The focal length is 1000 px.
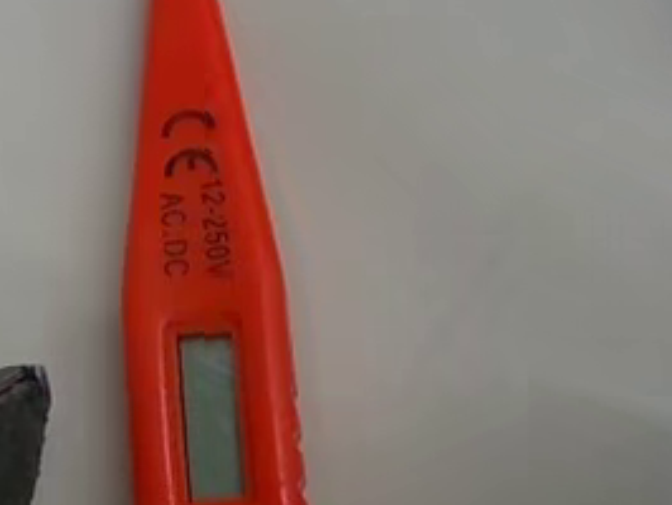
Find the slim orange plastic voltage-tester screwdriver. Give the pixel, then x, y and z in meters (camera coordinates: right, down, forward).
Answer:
(223, 481), at (-0.011, 0.023, 0.099)

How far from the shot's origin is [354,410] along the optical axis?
105mm

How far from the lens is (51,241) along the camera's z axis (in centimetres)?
11.1

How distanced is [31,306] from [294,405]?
0.030m

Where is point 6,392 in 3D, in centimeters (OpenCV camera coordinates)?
(-2.8, 1.2, 8.5)

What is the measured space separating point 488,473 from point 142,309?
40 millimetres

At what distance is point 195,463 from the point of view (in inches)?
3.91

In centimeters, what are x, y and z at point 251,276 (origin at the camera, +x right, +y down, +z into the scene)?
(-0.9, 0.3, 10.7)

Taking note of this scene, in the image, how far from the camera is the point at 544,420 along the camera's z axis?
0.106 metres

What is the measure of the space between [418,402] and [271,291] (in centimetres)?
2.0

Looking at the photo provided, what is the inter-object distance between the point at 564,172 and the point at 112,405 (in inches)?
2.25

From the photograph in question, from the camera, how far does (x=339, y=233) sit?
0.366 ft

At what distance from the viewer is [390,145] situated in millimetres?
116

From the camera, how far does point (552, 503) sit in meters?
0.103

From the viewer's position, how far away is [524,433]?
10.6cm
